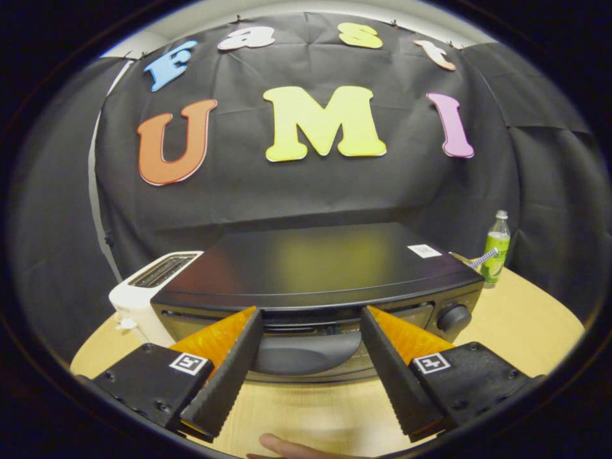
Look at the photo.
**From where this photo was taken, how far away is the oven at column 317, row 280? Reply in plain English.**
Relative to the camera, the oven at column 317, row 280 sits at a depth of 17.2 centimetres.

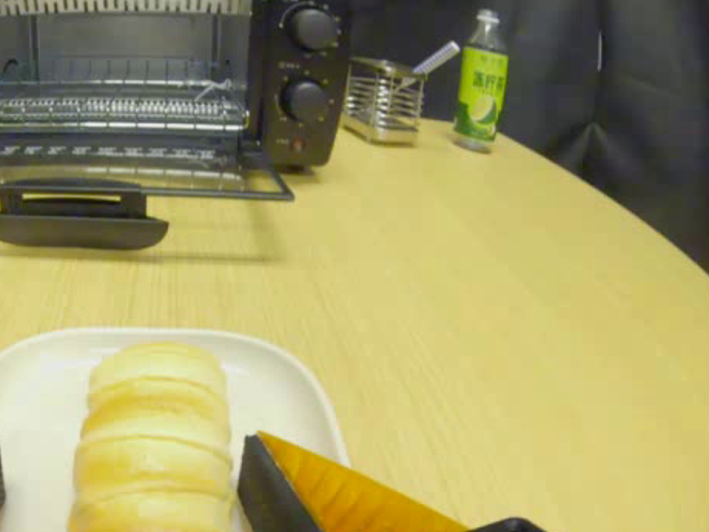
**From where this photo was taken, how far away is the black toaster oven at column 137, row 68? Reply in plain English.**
Relative to the camera, the black toaster oven at column 137, row 68 sits at a depth of 48.2 centimetres.

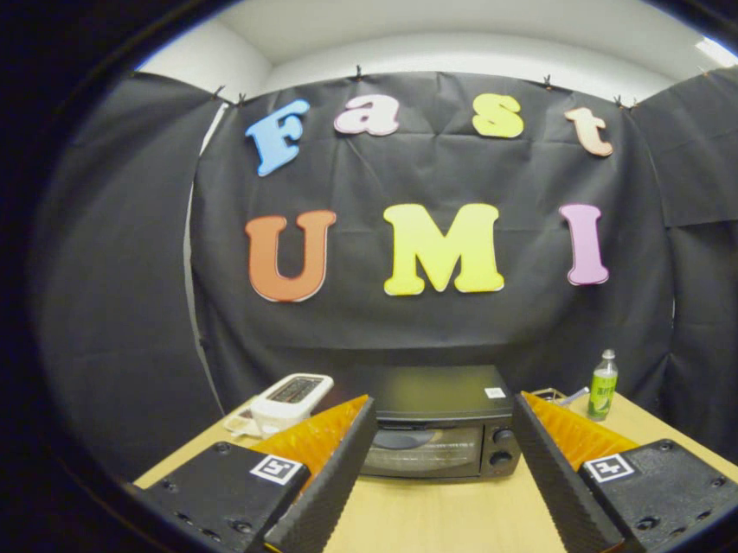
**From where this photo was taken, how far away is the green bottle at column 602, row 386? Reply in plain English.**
Relative to the camera, the green bottle at column 602, row 386 sits at a depth of 39.5 centimetres.

